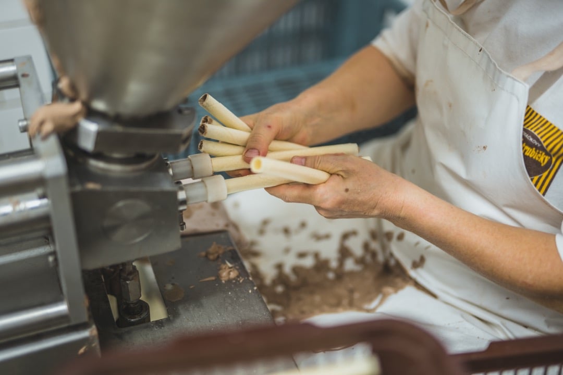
Input: Where along the depth axis is the filling nozzle at (191, 167), counting from the camera?
Output: 81.1 centimeters
Input: In this picture, how far from the camera is the cream filled wafer roll at (282, 155)?
Output: 89.5 centimeters
Input: Q: distance between the filling nozzle at (191, 167) and the cream filled wafer roll at (282, 155)?
Output: 12.1 centimeters
Input: Quick one: the surface at (15, 80) nearer the lens than the surface at (459, 198)? Answer yes or no.
Output: yes
Input: Checking: how far is the surface at (451, 112) from my camera right now?
Output: 96.3 centimeters
Input: I want to know how far the surface at (71, 321) is from the camera.
Output: 74.2 centimeters
Input: What is the direct line distance between the surface at (451, 112) and the surface at (15, 80)?
Output: 46.7 centimeters
